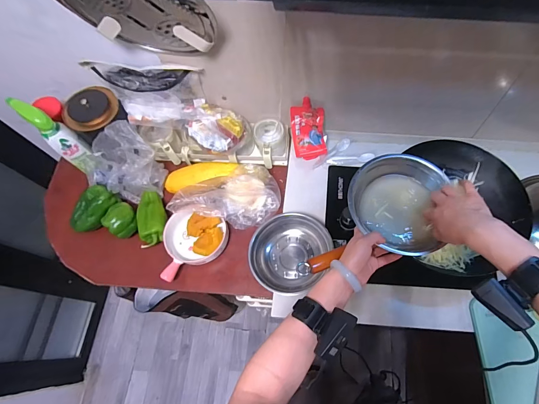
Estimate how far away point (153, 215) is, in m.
0.73
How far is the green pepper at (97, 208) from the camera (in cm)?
73.9
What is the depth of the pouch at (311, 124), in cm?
79.6
